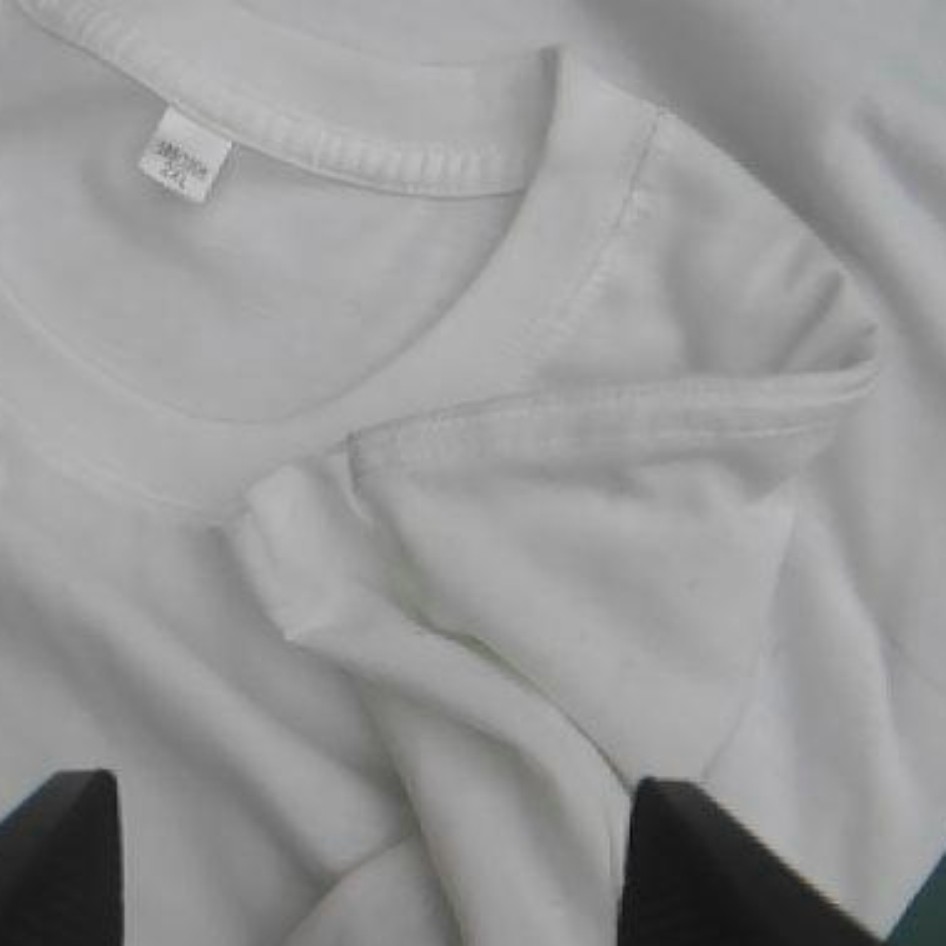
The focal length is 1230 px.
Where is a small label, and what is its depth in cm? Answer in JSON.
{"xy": [187, 155], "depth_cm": 27.0}
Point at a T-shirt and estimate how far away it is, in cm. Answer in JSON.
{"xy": [379, 429], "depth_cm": 25.0}
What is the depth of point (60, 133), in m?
0.28
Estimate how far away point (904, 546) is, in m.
0.26
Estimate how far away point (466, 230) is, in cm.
26.7
